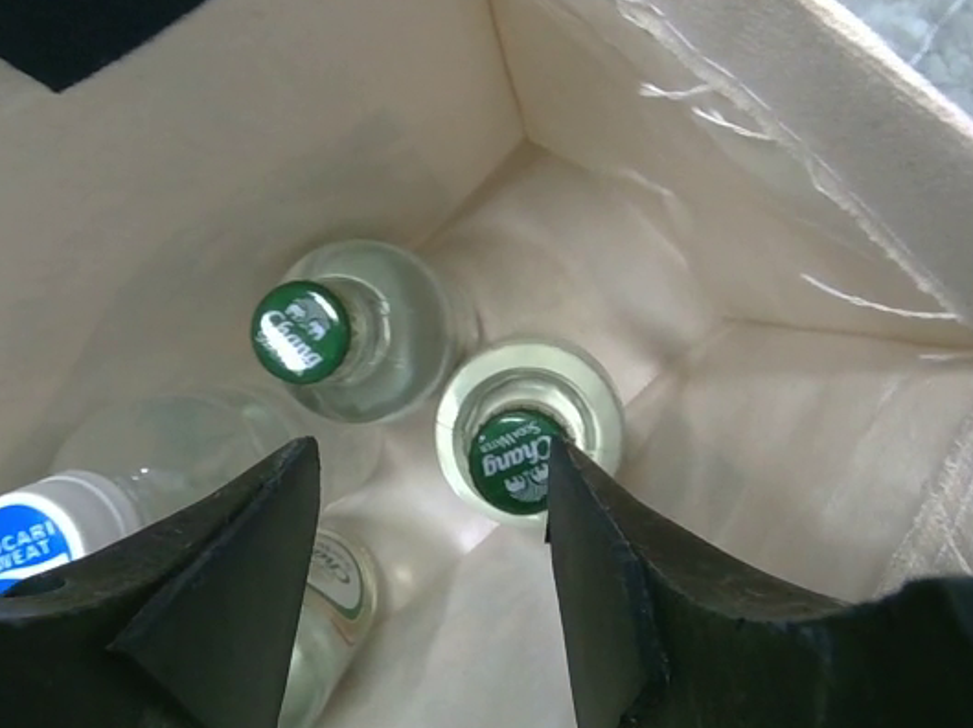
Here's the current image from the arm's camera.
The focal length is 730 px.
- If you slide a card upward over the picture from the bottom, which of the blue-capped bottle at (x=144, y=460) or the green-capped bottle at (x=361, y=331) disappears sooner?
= the blue-capped bottle
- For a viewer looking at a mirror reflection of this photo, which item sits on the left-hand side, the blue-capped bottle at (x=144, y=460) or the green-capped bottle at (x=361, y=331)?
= the green-capped bottle
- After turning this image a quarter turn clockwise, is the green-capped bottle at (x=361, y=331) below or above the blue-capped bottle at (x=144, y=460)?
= below
